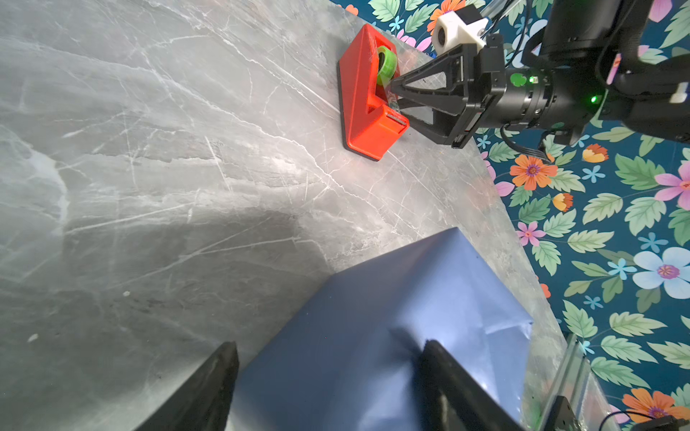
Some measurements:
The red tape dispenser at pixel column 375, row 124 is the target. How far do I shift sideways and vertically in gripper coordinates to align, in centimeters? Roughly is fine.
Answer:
Right: 6 centimeters; up: 5 centimeters
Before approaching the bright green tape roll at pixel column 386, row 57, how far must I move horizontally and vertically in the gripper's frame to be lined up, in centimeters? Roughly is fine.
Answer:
Right: 7 centimeters; up: 12 centimeters
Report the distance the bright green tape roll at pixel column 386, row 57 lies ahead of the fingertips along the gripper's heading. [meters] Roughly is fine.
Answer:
About 0.29 meters
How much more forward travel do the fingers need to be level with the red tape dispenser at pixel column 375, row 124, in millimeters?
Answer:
About 237 millimeters
